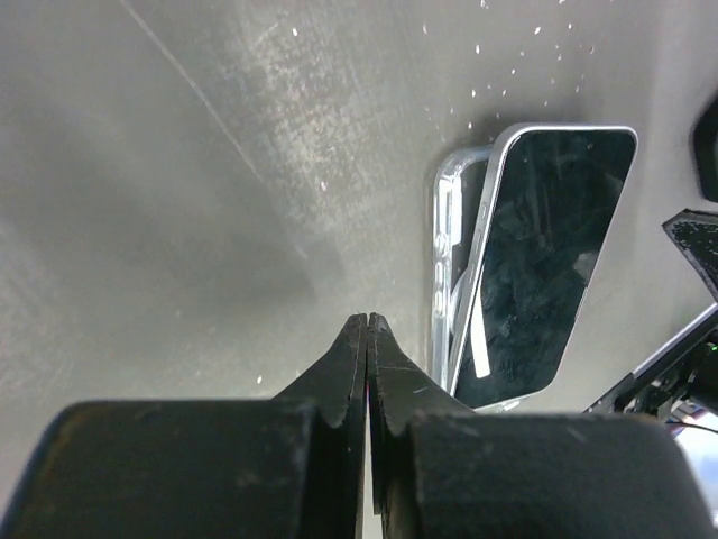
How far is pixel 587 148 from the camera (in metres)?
0.176

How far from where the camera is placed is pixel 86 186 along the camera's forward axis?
0.118 meters

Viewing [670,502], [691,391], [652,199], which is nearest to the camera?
[670,502]

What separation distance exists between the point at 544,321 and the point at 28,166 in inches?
8.39

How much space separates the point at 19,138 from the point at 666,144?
0.969ft

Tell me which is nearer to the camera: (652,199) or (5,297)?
(5,297)

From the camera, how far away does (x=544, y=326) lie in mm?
221

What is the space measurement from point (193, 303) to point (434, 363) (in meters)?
0.117

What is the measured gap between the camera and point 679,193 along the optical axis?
27.4 centimetres

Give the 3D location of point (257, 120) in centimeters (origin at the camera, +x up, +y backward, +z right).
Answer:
(4.6, -13.3, -3.3)

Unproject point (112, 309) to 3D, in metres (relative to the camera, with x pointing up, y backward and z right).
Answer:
(-0.012, -0.133, -0.077)

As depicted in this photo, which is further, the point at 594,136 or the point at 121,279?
the point at 594,136

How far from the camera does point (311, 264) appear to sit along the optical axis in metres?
0.162

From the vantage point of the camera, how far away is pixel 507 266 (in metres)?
0.190

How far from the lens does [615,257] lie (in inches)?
10.42

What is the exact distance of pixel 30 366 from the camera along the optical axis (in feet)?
0.419

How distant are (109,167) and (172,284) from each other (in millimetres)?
40
